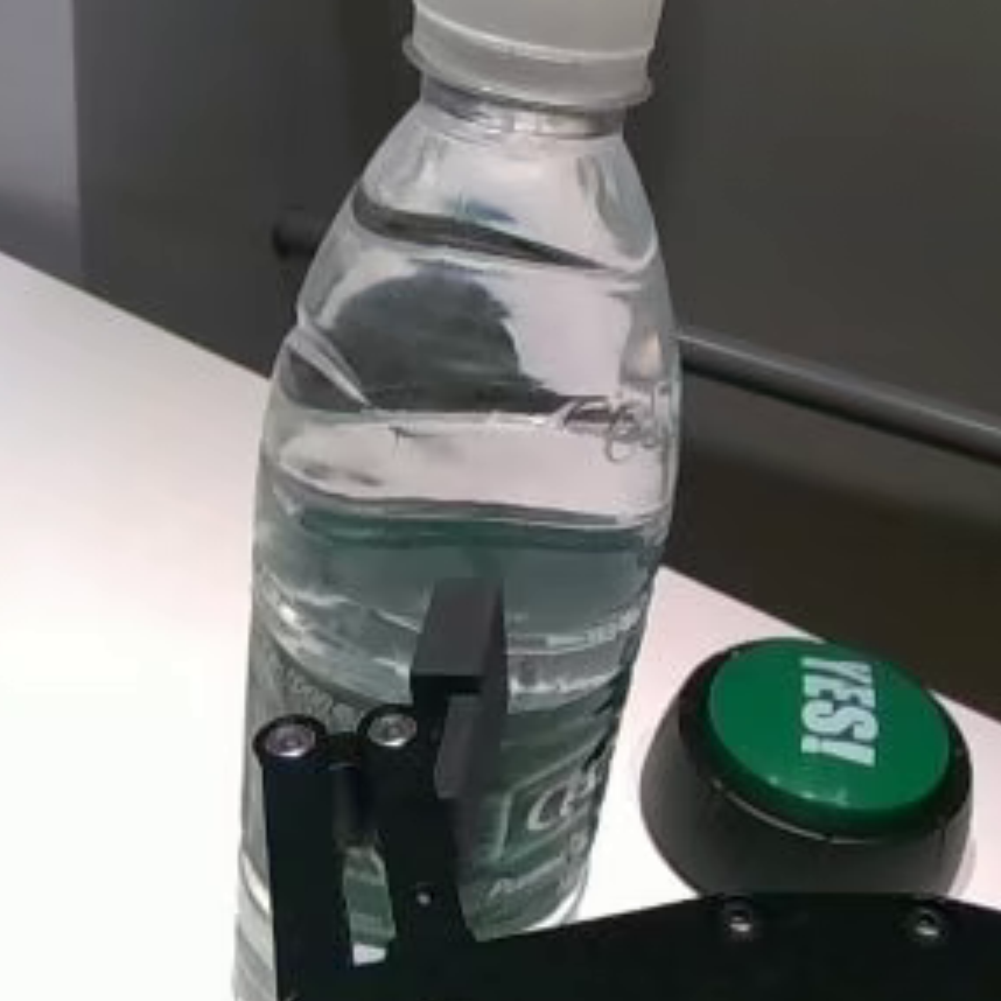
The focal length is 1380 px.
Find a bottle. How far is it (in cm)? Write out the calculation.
Pixel: (474, 400)
Edges: (273, 380), (677, 447)
Span in pixels = √((677 − 273)² + (447 − 380)²) = 410 px
Physical span ≈ 5.4 cm
Depth = focal length × physical span ÷ span in pixels = 1380 × 5.4 ÷ 410 = 18.2 cm
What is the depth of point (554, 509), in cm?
17.5
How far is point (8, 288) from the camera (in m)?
0.518
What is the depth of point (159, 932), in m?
0.291
